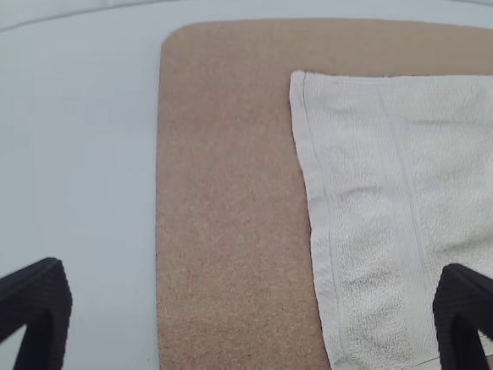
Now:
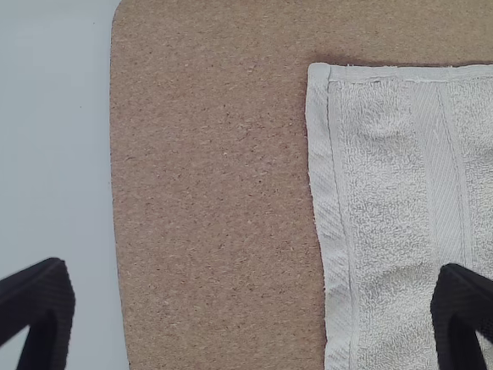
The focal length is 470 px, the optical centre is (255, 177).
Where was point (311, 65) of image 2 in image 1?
[292, 72]
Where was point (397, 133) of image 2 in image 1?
[351, 110]
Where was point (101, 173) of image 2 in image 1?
[150, 132]
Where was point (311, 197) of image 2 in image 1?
[295, 145]
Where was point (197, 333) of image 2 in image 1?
[216, 230]
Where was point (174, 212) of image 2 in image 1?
[202, 153]
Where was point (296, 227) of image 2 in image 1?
[286, 162]
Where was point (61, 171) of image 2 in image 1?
[119, 131]
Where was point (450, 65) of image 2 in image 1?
[385, 76]
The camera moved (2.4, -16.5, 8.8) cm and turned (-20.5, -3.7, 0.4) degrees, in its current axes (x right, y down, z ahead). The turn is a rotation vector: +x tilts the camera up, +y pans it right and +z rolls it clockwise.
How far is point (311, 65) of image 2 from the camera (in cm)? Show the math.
Match in image 1: (292, 72)
Lens distortion: small
With the camera's turn undone = (292, 72) rotated by (20.5, 3.7, -0.4) degrees = (330, -132)
Disparity in y = -132 − 65 = -197 px
Pixels from centre = -132 − 177 = -309 px
Depth = (focal length × move down − pixels from centre × move ahead) / disparity = (470 × (-16.5) − (-309) × 8.8) / (-197) = (-7755 − (-2719.2)) / (-197) = -5035.8 / (-197) = 25.6 cm
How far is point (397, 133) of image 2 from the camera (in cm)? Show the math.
Match in image 1: (351, 110)
Lens distortion: too large to triangulate
Estimated depth ≈ 25.1 cm
